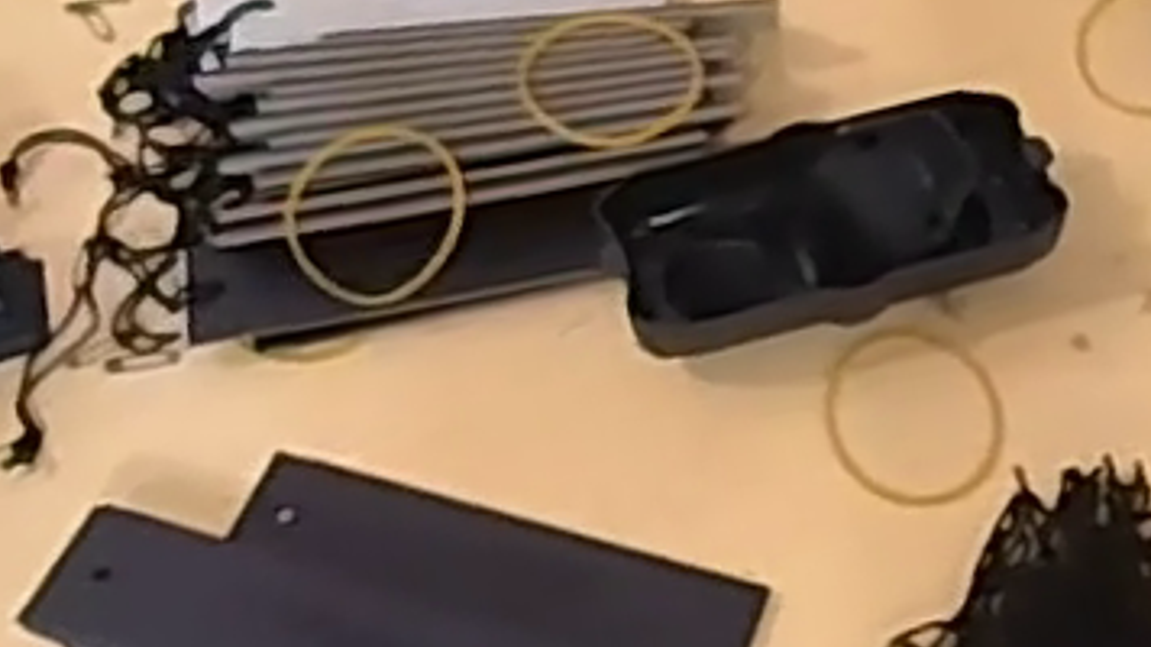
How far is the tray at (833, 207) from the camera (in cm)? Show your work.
Edges: (621, 279), (1051, 162)
True size: about 11.2 cm
Size in pixels = sqrt((1051 - 621)^2 + (279 - 162)^2) = 446 px
Focal length: about 1860 px
Distance from the camera = focal length * true size / size in pixels = 1860 * 11.2 / 446 = 46.7 cm
